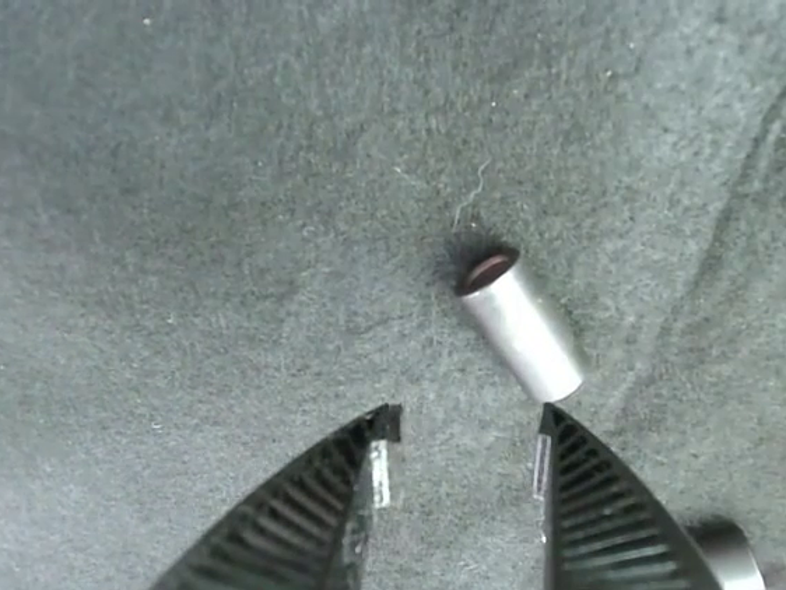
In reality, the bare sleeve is 0.017 meters wide.
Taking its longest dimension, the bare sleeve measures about 0.039 meters.
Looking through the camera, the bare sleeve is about 0.146 meters away.
